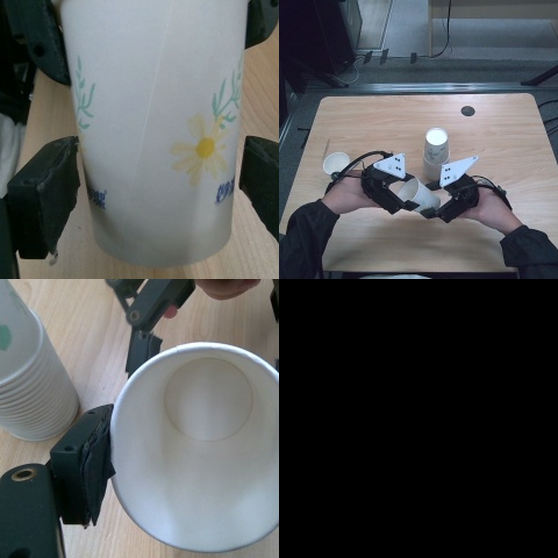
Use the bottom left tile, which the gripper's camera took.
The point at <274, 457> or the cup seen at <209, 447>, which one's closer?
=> the point at <274, 457>
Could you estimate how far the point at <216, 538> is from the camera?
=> 0.089 m
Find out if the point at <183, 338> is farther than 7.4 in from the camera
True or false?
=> true
